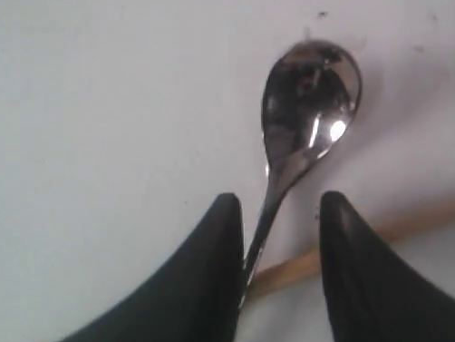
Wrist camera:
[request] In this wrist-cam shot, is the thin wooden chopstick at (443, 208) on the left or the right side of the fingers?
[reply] right
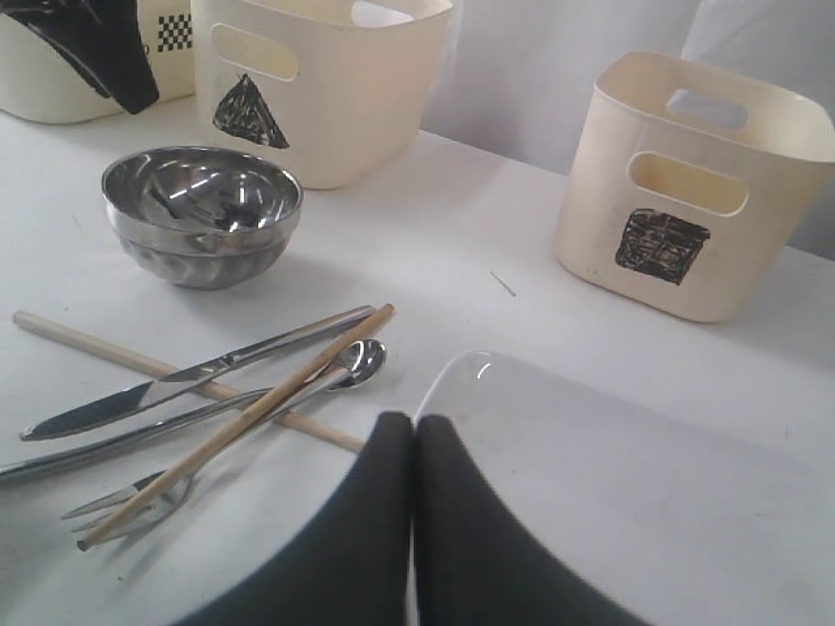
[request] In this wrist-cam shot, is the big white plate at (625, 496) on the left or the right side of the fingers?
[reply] right
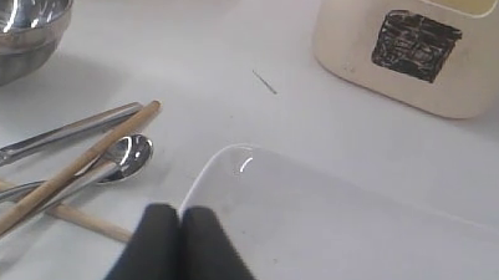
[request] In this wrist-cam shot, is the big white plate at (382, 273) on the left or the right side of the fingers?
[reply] right
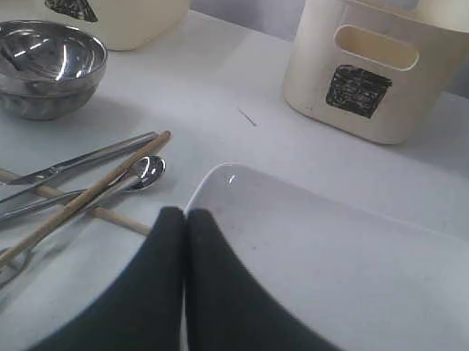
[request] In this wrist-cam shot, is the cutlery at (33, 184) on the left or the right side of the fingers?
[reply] left
